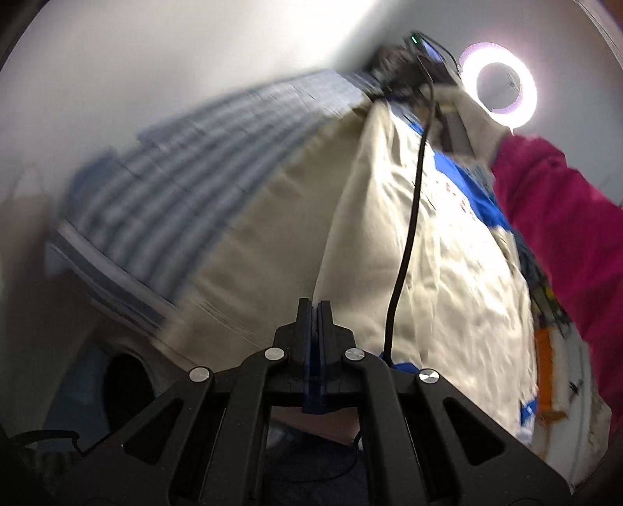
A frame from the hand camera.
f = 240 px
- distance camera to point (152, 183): 17.1cm
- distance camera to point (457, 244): 37.3cm
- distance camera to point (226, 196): 20.6cm
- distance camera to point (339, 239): 16.3cm
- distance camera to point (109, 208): 14.0cm
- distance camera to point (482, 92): 49.3cm
